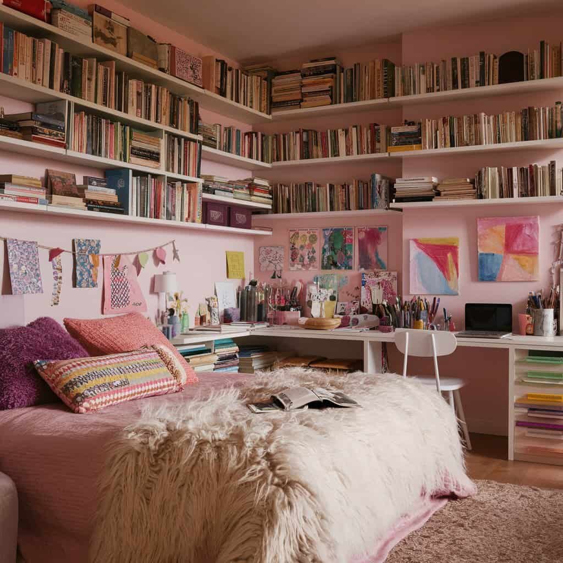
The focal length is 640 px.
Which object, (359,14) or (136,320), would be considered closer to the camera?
(136,320)

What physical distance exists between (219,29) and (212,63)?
0.23 meters

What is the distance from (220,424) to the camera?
2059 mm

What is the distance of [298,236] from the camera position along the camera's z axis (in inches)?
200

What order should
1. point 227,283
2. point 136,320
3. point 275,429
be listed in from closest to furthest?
point 275,429 < point 136,320 < point 227,283

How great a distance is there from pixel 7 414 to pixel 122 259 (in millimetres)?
1610

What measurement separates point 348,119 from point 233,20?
1.14 meters

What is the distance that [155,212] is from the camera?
12.8 feet

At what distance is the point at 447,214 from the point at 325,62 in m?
1.46

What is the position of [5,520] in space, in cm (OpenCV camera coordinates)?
(-87, 76, 204)

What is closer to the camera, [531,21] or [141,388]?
[141,388]

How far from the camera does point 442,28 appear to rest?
4441 millimetres

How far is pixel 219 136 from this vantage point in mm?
4645

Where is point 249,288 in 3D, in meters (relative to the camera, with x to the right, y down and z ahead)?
(-0.24, 0.05, 4.98)

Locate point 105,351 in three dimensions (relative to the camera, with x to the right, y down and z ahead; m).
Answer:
(-0.83, 0.33, 3.04)

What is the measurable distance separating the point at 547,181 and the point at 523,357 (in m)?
1.14

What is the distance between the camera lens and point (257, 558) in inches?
65.0

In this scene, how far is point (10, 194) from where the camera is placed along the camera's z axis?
3.03 m

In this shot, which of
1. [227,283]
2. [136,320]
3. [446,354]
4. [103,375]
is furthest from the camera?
[227,283]

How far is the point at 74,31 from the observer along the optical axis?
333cm

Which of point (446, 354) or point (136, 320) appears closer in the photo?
point (136, 320)

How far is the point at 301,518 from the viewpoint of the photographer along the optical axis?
68.0 inches

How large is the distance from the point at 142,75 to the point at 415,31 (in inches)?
76.3
